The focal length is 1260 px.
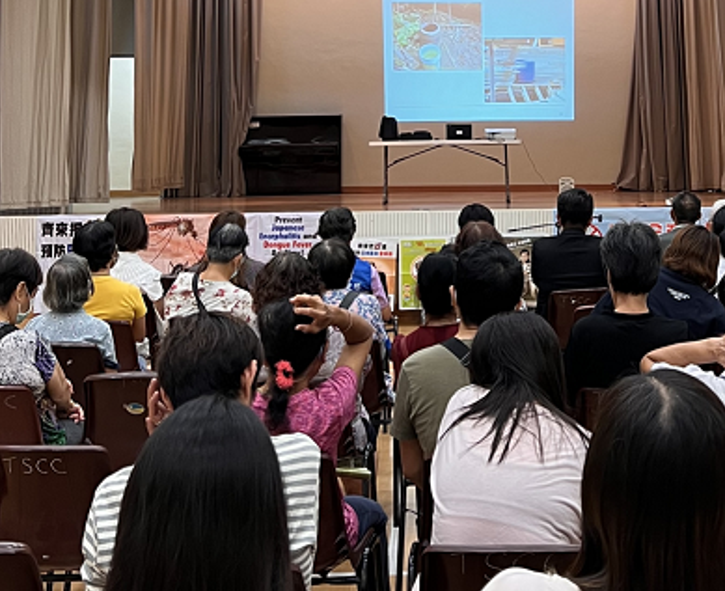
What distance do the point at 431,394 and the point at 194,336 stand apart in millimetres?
1223

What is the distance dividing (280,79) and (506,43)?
366 centimetres

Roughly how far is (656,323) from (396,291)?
21.0 ft

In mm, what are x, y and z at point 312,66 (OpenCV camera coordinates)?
(-642, -2987, 16683)

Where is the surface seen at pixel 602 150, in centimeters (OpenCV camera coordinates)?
(319, -193, 1656)

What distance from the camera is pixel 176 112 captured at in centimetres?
1597

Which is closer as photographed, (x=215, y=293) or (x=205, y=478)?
(x=205, y=478)

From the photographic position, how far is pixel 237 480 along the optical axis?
1584mm

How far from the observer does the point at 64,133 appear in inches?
497

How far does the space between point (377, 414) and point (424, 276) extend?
3.11ft

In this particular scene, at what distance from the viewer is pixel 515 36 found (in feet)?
46.7

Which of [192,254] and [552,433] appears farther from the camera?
[192,254]

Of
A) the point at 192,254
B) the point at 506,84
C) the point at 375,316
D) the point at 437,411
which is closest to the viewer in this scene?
the point at 437,411

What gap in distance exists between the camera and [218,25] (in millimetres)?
16275

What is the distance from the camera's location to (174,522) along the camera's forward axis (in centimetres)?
158

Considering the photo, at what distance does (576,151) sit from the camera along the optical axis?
16530mm

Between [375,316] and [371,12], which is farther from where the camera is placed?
[371,12]

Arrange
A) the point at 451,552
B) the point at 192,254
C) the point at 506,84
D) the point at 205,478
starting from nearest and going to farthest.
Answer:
the point at 205,478 → the point at 451,552 → the point at 192,254 → the point at 506,84

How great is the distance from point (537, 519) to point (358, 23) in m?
14.5

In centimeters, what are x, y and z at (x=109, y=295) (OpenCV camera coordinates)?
(-113, 0, 577)

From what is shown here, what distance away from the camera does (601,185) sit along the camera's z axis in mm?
16434

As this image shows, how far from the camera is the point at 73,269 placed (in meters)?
4.85

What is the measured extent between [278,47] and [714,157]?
5.82 meters
